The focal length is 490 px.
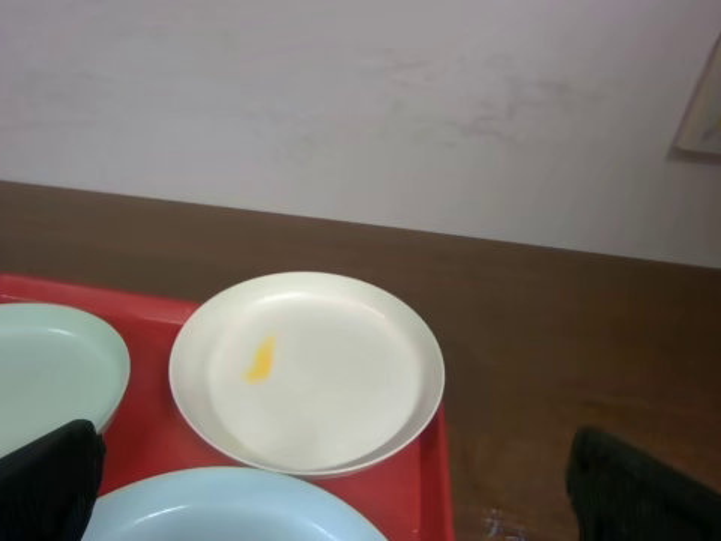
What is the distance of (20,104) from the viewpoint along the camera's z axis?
1.875 feet

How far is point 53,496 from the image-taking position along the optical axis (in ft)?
0.252

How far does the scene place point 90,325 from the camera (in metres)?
0.345

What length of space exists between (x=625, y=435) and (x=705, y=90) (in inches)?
15.65

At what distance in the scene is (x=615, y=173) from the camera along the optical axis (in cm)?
58.8

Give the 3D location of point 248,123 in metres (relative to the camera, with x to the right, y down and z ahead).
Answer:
(-0.134, -0.176, 0.576)

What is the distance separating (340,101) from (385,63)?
64 mm

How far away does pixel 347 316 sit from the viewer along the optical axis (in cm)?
40.1

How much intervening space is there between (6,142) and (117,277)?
0.316 m

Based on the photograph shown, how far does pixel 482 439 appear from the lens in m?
0.332

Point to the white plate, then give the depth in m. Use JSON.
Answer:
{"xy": [307, 368], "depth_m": 0.354}

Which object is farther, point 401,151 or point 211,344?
point 401,151

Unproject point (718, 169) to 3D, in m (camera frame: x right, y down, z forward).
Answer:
(0.411, -0.117, 0.580)

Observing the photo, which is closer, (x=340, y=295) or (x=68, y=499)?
(x=68, y=499)

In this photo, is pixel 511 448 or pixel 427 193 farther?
pixel 427 193

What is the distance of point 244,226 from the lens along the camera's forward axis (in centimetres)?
58.3

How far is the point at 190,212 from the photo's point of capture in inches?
23.64

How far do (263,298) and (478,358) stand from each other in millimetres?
184
